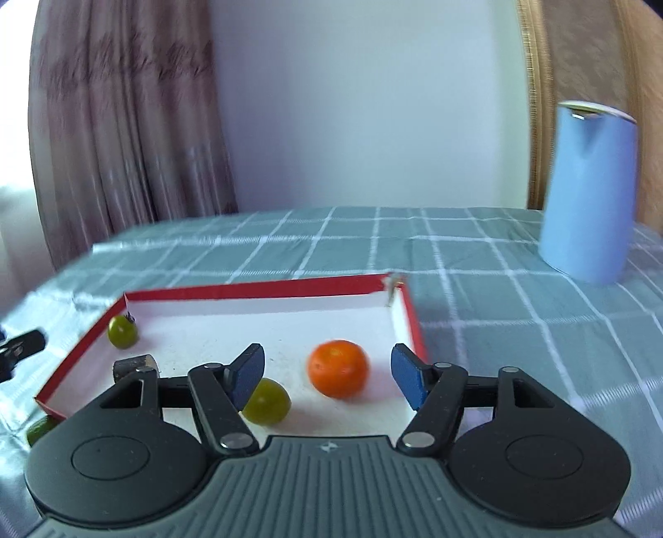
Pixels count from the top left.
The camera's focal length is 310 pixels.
Question: 1.2 in: is the orange wider than that? Answer yes or no.
Answer: Yes.

Question: which is nearer, the orange or the blue kettle
Answer: The orange.

Question: Can you tell how far the green tomato @ (268, 406) is from the camera? A rough figure will do.
Answer: 7 in.

